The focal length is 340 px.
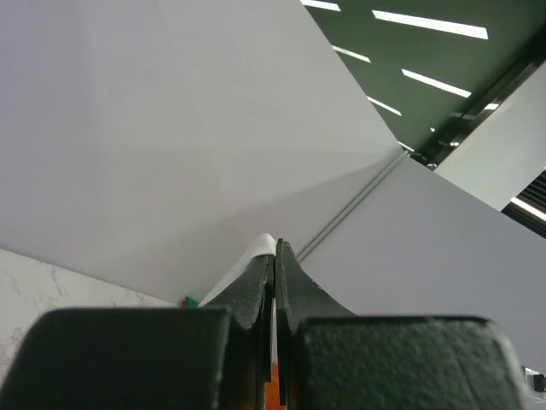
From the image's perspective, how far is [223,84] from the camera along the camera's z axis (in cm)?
82.2

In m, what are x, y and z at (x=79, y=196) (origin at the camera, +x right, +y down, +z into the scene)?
(-0.494, -0.025, 0.826)

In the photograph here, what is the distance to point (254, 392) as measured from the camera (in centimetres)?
6.5

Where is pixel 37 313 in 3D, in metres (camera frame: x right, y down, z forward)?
(-0.550, 0.245, 0.758)

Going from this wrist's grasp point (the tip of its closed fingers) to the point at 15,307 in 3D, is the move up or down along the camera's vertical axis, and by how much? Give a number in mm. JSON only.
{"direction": "down", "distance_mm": 203}

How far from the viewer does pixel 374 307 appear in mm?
1039

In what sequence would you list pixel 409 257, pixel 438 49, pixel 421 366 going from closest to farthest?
pixel 421 366 → pixel 409 257 → pixel 438 49

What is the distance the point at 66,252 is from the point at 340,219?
87.2 cm

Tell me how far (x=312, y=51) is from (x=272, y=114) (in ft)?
0.623

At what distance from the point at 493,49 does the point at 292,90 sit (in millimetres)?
2166

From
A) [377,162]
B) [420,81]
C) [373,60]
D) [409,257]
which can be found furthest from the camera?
[373,60]

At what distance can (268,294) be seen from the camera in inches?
3.56

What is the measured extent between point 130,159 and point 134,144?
0.130 feet

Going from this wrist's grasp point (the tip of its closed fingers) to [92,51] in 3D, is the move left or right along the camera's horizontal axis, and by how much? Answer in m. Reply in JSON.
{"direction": "left", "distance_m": 0.379}

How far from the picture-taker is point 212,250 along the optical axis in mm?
1095

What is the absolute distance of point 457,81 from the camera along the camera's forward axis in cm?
279.0

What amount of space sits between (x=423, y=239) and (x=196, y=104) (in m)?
0.786

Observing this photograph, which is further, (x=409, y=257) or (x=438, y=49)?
(x=438, y=49)

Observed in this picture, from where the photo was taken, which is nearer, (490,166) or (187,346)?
(187,346)

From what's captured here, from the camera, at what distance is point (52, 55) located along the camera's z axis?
0.656 m

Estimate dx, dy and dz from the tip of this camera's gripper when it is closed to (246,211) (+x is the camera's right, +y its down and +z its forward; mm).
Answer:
(-99, -2, 916)

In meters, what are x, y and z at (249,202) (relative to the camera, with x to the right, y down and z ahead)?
(-0.089, -0.011, 1.050)

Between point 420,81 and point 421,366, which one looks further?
point 420,81

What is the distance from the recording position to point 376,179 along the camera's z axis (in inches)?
47.76

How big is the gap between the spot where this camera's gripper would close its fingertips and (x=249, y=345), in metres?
0.104

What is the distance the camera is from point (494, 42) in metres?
2.257

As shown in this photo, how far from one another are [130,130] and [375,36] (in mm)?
3158
